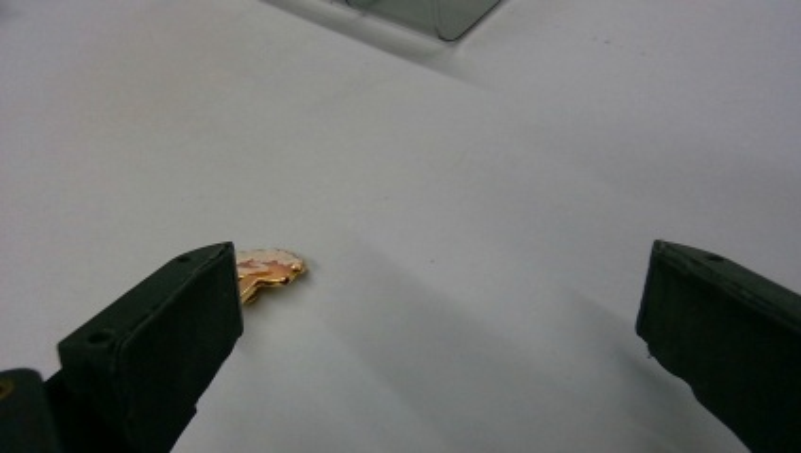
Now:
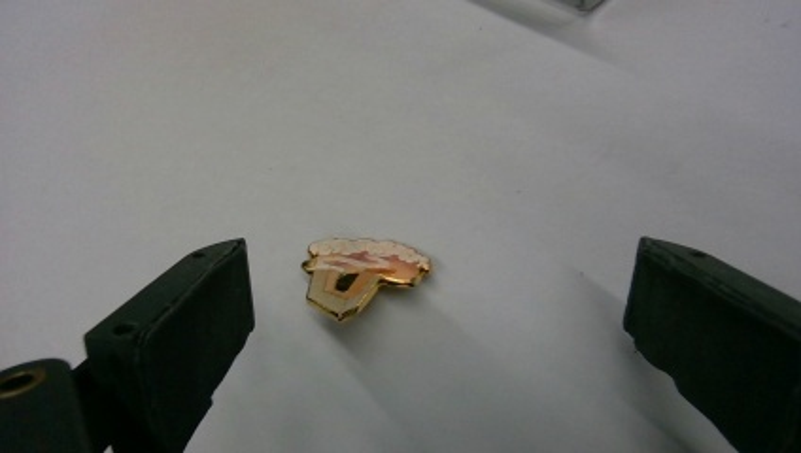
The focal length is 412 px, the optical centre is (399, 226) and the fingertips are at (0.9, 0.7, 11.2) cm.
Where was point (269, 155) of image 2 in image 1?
[184, 186]
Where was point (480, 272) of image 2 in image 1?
[349, 268]
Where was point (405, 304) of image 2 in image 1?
[286, 301]
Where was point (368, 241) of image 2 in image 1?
[256, 250]
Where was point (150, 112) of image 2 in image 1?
[86, 157]
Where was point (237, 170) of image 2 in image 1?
[157, 202]
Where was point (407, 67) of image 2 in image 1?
[303, 101]
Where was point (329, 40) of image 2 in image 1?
[240, 84]
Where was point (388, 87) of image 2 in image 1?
[286, 120]
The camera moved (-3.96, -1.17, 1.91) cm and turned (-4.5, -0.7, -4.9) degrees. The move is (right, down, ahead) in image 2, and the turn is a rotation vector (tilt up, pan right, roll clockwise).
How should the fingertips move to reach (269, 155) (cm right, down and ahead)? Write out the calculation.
Same point in image 1: (184, 186)
Lens distortion: small
With the camera's turn undone = (184, 186) rotated by (4.5, 0.7, 4.9) degrees = (193, 135)
Disparity in x = 193 − 269 = -76 px
Pixels from centre = 193 − 399 = -206 px
Depth = (focal length × move right − pixels from centre × move ahead) ÷ disparity = (412 × (-3.96) − (-206) × 1.91) ÷ (-76) = (-1631.52 − (-393.46)) ÷ (-76) = -1238.06 ÷ (-76) = 16.3 cm
Right of the camera = (x − centre x) × depth ÷ focal length = (269 − 399) × 16.3 ÷ 412 = -5.1 cm
Down from the camera = (y − centre y) × depth ÷ focal length = (155 − 226) × 16.3 ÷ 412 = -2.8 cm
From the fingertips = (right, down, depth) − fingertips = (-5.1, -2.8, 16.3) − (0.9, 0.7, 11.2) = (-6.0, -3.5, 5.1) cm
Between the fingers? no
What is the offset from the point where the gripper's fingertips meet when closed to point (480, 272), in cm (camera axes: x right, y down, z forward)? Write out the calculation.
Same point in image 1: (349, 268)
Lens distortion: small
With the camera's turn undone = (349, 268) rotated by (4.5, 0.7, 4.9) degrees = (352, 231)
Disparity in x = 352 − 480 = -128 px
Pixels from centre = 352 − 399 = -47 px
Depth = (focal length × move right − pixels from centre × move ahead) ÷ disparity = (412 × (-3.96) − (-47) × 1.91) ÷ (-128) = (-1631.52 − (-89.77)) ÷ (-128) = -1541.75 ÷ (-128) = 12.0 cm
Right of the camera = (x − centre x) × depth ÷ focal length = (480 − 399) × 12.0 ÷ 412 = 2.4 cm
Down from the camera = (y − centre y) × depth ÷ focal length = (272 − 226) × 12.0 ÷ 412 = 1.3 cm
From the fingertips = (right, down, depth) − fingertips = (2.4, 1.3, 12.0) − (0.9, 0.7, 11.2) = (1.5, 0.6, 0.8) cm
Between the fingers? maybe
